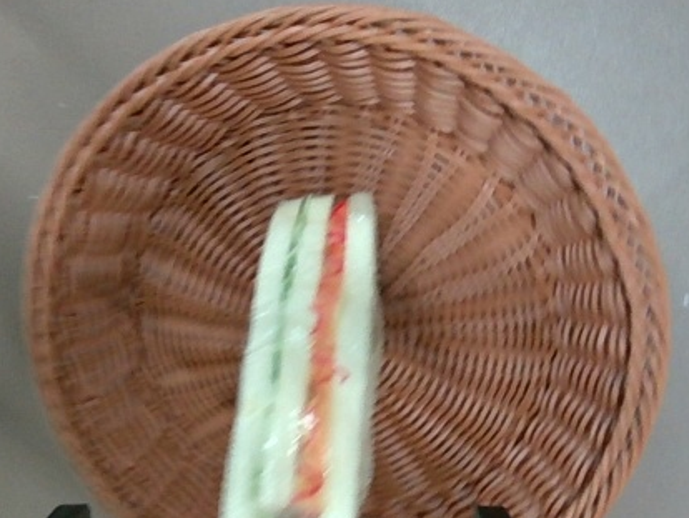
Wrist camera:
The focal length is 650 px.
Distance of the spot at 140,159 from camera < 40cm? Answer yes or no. Yes.
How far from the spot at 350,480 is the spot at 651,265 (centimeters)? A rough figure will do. Approx. 15cm.
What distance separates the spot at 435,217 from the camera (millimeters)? Approx. 310mm.
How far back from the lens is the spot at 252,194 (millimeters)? Approx. 324mm.
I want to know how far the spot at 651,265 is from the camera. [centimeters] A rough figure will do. Approx. 26cm.
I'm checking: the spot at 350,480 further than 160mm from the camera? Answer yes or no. Yes.
